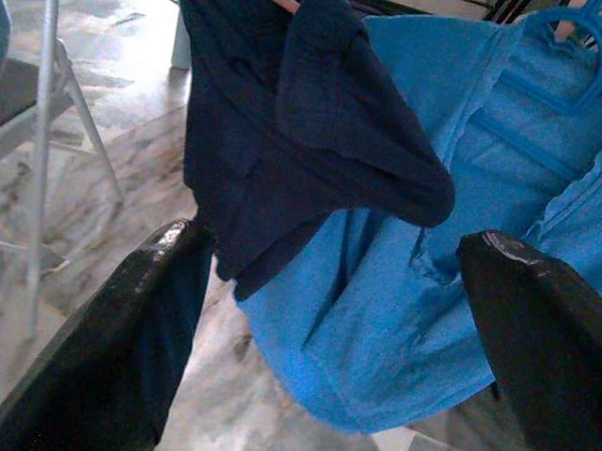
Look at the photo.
Prompt: Tell me which of the surface at x=491, y=151 and the surface at x=482, y=264 is more distant from the lens.
Response: I'd go with the surface at x=491, y=151.

Prompt: Need depth of the surface at x=291, y=410 from the camera. Round it.
Response: Depth: 80 cm.

Prompt: Camera distance of the surface at x=583, y=183? Round it.
Response: Estimated at 30 cm.

